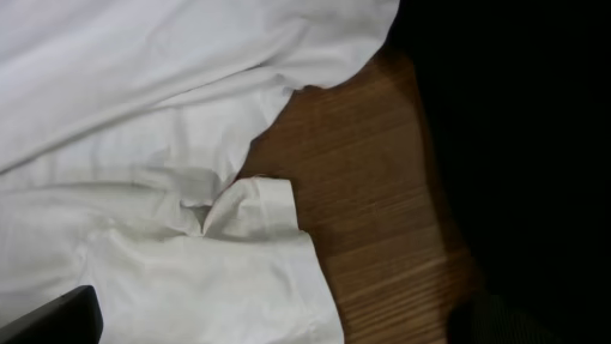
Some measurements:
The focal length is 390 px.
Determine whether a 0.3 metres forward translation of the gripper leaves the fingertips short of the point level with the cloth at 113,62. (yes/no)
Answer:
no
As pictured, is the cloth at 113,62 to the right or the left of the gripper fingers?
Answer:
left
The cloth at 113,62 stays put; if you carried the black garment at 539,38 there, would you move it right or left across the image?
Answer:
left
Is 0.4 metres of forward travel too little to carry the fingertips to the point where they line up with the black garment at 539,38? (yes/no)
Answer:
no
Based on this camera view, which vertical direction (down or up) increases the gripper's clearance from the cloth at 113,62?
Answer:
down
